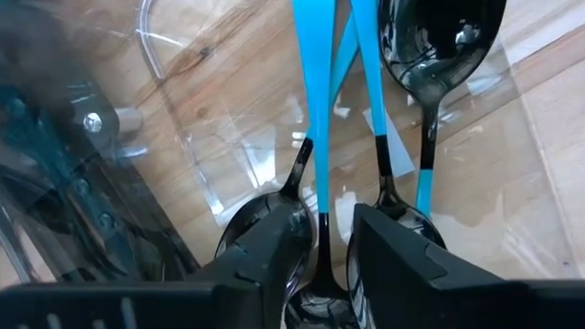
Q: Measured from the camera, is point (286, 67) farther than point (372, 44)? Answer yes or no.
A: Yes
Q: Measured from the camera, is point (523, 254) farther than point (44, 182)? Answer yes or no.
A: No
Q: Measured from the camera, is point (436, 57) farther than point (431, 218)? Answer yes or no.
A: No
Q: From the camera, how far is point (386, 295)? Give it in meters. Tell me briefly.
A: 0.078m, roughly.
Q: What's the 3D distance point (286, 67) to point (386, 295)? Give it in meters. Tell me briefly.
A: Somewhere around 0.104m.
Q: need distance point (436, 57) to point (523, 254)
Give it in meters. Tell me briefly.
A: The distance is about 0.098m.
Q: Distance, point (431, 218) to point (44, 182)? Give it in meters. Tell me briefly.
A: About 0.198m, straight-line.
